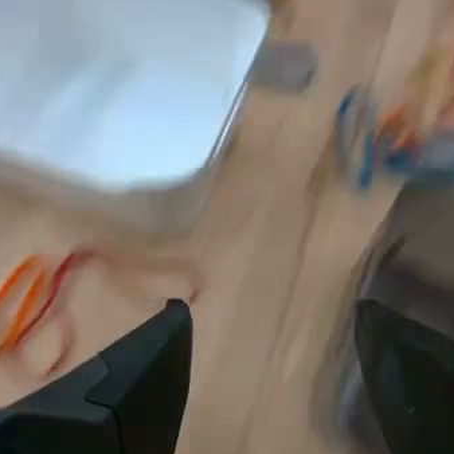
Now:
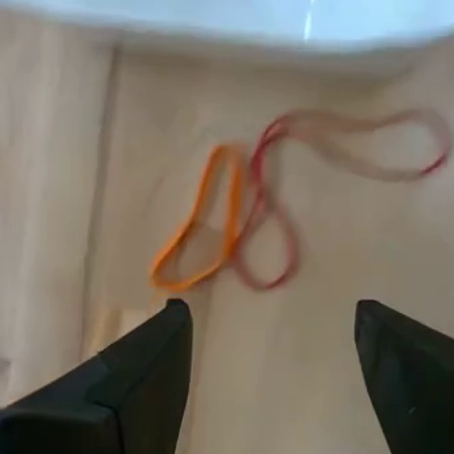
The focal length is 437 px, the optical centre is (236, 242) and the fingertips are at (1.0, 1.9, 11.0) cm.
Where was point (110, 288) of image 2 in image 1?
out of view
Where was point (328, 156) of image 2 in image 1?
[114, 280]
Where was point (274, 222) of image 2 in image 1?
[56, 323]
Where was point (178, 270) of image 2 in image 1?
out of view
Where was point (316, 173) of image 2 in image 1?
[101, 292]
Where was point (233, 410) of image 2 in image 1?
out of view
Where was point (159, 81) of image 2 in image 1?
[2, 205]
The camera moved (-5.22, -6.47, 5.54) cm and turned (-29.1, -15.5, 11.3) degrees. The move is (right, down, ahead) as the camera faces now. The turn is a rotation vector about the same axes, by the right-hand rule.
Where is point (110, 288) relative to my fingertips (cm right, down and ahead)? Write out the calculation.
In image 1: out of view, so can't triangulate
Estimated depth ≈ 22.9 cm
Right of the camera = (x − centre x) × depth ÷ focal length = (110 − 236) × 22.9 ÷ 437 = -6.6 cm
Down from the camera = (y − centre y) × depth ÷ focal length = (288 − 242) × 22.9 ÷ 437 = 2.4 cm
From the fingertips = (right, down, depth) − fingertips = (-6.6, 2.4, 22.9) − (1.0, 1.9, 11.0) = (-7.6, 0.5, 11.9) cm
Between the fingers? no
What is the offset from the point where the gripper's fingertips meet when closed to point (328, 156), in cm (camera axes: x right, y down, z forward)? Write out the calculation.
In image 1: (114, 280)
Lens distortion: small
Without the rotation = (114, 280) rotated by (29.1, 15.5, -11.3) degrees = (219, 63)
Shift in x = 219 − 328 = -109 px
Pixels from centre = 219 − 236 = -17 px
Depth = (focal length × move right − pixels from centre × move ahead) ÷ shift = (437 × (-5.22) − (-17) × 5.54) ÷ (-109) = (-2281.14 − (-94.18)) ÷ (-109) = -2186.96 ÷ (-109) = 20.1 cm
Right of the camera = (x − centre x) × depth ÷ focal length = (328 − 236) × 20.1 ÷ 437 = 4.2 cm
Down from the camera = (y − centre y) × depth ÷ focal length = (156 − 242) × 20.1 ÷ 437 = -4.0 cm
From the fingertips = (right, down, depth) − fingertips = (4.2, -4.0, 20.1) − (1.0, 1.9, 11.0) = (3.2, -5.9, 9.1) cm
Between the fingers? no
